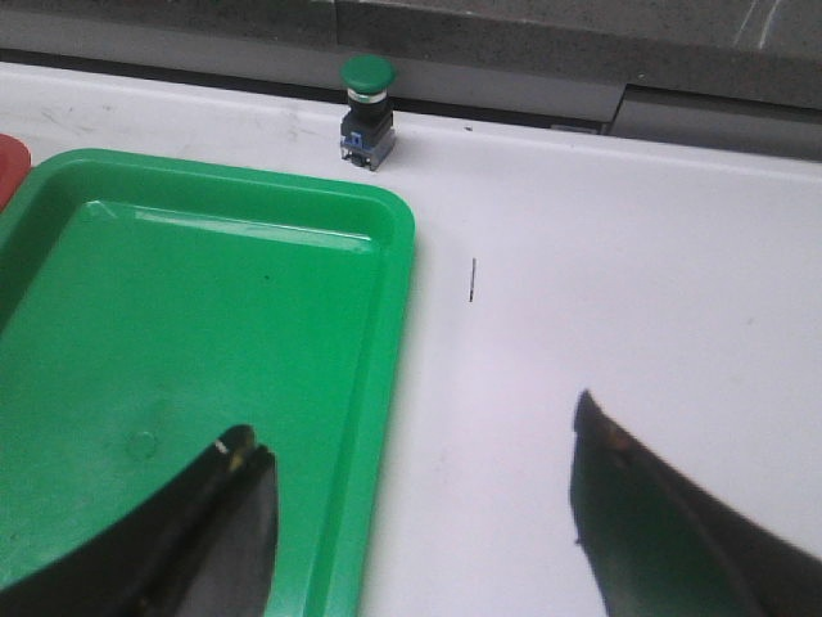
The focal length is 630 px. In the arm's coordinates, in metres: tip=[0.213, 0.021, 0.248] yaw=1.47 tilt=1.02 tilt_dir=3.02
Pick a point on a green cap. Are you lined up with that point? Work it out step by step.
Green cap: pixel (366, 73)
Where the gripper would land if lowered vertically: below the picture
Gap right in the picture ≈ -0.027 m
Gap up in the picture ≈ 0.344 m
Picture right, in the arm's axes = (cos(yaw), sin(yaw)) = (cos(1.47), sin(1.47)) = (0.101, 0.995)
Picture up, in the arm's axes = (-sin(yaw), cos(yaw)) = (-0.995, 0.101)
Move = gap right · picture right + gap up · picture up = -0.027 · (0.101, 0.995) + 0.344 · (-0.995, 0.101) = (-0.345, 0.008) m
Goal = tip + move = (0.213, 0.021) + (-0.345, 0.008) = (-0.132, 0.029) m
Distance to move = √((-0.345)² + 0.008²) = 0.345 m
Lined up (within 0.02 m)? 0.345 ≥ 0.02, so no
